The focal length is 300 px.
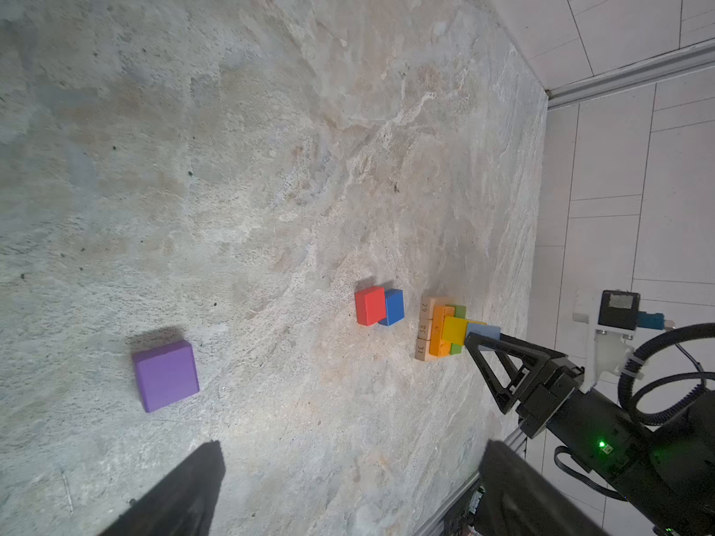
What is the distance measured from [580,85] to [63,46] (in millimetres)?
859

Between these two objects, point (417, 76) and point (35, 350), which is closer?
point (35, 350)

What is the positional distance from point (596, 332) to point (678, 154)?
56.8cm

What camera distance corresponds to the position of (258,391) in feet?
0.75

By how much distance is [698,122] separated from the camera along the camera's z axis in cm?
58.0

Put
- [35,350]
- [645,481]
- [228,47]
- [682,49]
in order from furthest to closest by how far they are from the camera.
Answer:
[682,49]
[645,481]
[228,47]
[35,350]

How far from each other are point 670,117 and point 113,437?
3.073 ft

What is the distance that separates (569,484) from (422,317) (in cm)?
67.6

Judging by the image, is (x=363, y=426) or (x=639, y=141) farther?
(x=639, y=141)

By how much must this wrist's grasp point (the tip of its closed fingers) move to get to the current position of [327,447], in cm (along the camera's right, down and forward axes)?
(-2.7, 10.8, 19.1)

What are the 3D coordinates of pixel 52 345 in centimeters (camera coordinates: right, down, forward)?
(-15.5, 3.7, 14.7)

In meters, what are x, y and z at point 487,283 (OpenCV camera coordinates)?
(0.227, 0.029, 0.526)

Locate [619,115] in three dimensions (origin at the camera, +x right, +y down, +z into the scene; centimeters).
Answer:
(54.9, -29.8, 65.7)

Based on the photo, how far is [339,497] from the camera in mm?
297

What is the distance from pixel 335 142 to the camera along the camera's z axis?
270mm

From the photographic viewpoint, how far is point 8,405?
5.36 inches

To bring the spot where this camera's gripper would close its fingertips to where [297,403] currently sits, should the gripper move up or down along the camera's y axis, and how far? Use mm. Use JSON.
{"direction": "down", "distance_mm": 54}

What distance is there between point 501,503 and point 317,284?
0.671 feet

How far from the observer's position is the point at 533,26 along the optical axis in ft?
1.72

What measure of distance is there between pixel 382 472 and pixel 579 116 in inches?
31.72

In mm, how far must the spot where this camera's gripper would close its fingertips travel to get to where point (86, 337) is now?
158

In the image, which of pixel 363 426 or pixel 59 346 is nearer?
pixel 59 346

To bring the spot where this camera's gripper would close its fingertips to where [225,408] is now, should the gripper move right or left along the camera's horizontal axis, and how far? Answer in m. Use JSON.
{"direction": "left", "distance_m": 0.093}

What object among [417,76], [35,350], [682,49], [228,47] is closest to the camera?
[35,350]

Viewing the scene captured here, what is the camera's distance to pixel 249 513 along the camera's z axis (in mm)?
227

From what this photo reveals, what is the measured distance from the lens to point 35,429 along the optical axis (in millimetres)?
143

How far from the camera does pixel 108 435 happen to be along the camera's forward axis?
0.16 metres
